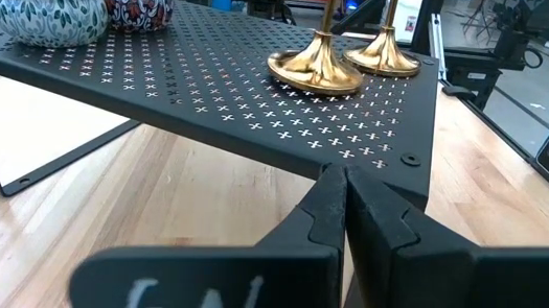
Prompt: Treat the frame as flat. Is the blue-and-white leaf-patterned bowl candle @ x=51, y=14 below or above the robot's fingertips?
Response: The blue-and-white leaf-patterned bowl candle @ x=51, y=14 appears above the robot's fingertips in the frame.

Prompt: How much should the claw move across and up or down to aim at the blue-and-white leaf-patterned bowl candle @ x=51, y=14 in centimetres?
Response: Move the gripper 18 cm left and 5 cm up.

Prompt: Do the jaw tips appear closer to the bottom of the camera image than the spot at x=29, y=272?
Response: No.

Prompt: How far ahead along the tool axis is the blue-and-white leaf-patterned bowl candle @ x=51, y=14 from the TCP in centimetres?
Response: Something like 12 cm.

